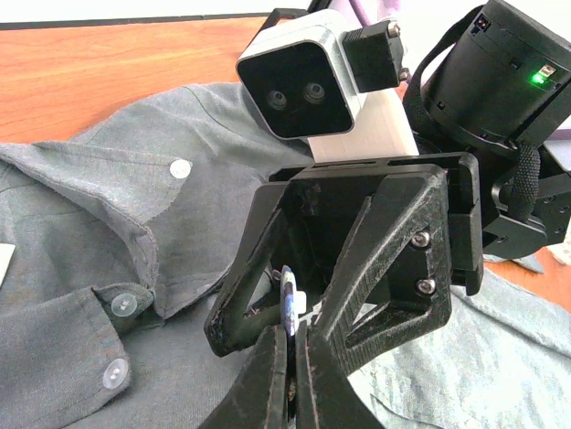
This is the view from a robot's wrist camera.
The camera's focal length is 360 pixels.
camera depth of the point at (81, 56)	0.310 m
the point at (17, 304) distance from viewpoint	0.169 m
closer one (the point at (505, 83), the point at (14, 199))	the point at (505, 83)
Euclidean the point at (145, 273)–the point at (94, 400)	0.068 m
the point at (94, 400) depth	0.161 m
